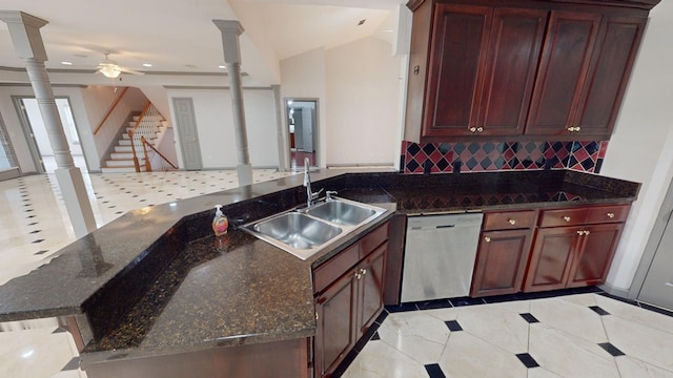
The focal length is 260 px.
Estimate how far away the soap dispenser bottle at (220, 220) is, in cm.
145.2
